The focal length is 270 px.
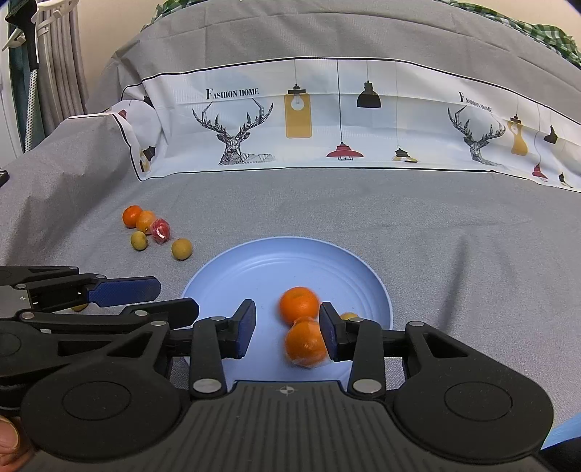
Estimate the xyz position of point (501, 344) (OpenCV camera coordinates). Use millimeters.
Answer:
(218, 104, 201)

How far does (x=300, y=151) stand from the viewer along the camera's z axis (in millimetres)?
587

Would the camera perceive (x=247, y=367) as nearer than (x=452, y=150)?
Yes

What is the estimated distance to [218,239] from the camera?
1.200ft

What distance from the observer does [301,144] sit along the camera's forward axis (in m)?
0.599

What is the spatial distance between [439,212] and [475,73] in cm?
45.7

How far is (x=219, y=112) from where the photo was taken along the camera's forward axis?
0.587 m

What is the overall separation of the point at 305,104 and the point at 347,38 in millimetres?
199

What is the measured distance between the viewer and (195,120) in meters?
0.582

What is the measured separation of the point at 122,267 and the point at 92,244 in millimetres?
110

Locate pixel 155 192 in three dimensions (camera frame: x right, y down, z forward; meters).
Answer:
(-0.262, -0.102, 0.487)

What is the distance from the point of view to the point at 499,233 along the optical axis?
340 millimetres

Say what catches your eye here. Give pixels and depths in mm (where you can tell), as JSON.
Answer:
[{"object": "small yellow fruit", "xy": [349, 316]}, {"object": "wrapped orange", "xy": [305, 345], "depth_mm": 199}]

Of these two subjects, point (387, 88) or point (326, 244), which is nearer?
point (326, 244)

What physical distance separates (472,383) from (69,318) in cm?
15.6

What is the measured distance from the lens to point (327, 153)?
0.578m

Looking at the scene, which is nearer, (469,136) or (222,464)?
(222,464)

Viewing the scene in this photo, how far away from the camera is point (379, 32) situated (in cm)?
46.8
